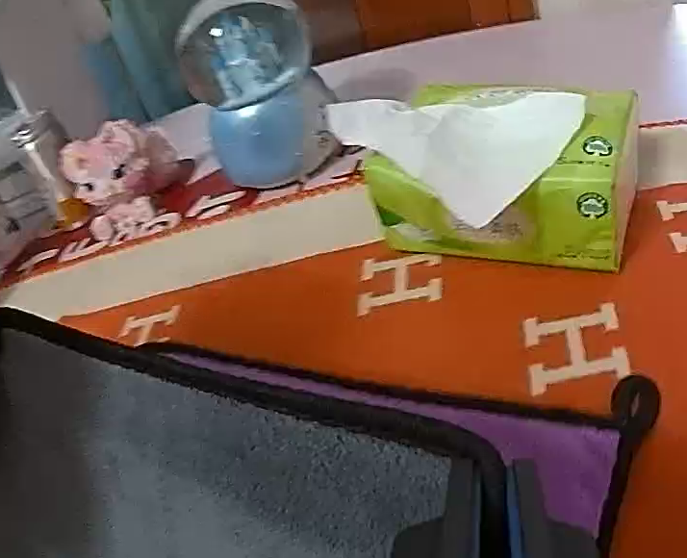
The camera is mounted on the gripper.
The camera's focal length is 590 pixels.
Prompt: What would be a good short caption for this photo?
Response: Gripper holding a cloth over a cluttered table

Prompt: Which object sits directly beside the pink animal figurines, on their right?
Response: A globe ornament with a blue base is directly to their right.

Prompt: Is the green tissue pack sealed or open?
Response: It is open, with a white tissue pulled partly out of the top.

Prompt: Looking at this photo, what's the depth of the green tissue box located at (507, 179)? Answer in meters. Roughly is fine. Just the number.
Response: 0.26

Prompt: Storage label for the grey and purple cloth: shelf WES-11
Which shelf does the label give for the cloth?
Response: Shelf WES-11

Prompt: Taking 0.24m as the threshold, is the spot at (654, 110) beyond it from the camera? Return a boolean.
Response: true

